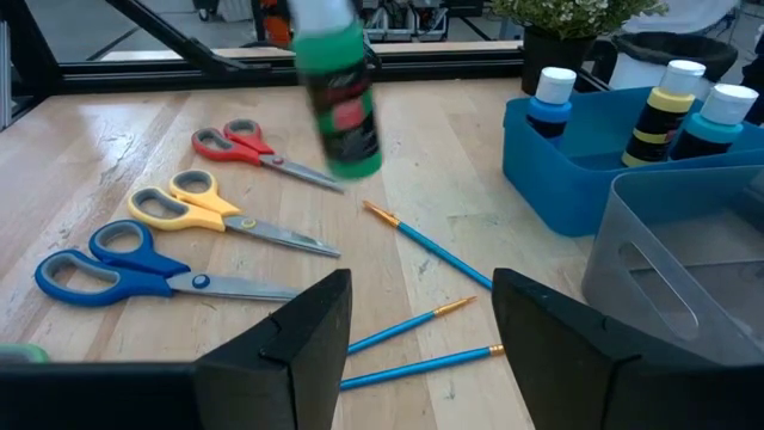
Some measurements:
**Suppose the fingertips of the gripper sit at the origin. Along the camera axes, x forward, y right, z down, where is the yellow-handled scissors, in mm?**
(206, -158, -25)

